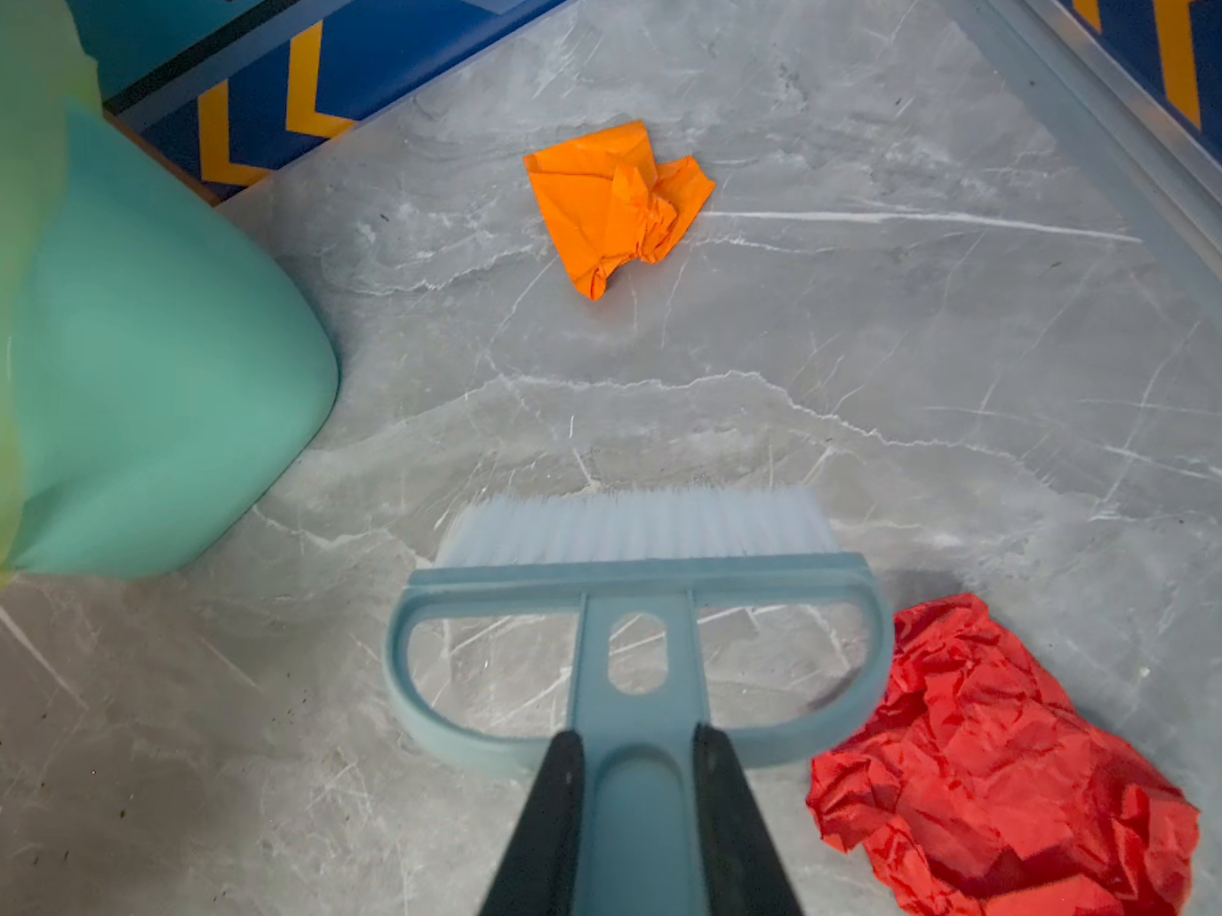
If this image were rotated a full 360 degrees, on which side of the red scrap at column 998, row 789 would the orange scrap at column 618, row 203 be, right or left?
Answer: left
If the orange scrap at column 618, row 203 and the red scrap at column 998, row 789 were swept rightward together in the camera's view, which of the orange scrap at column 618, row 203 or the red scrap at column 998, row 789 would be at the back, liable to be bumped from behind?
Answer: the orange scrap
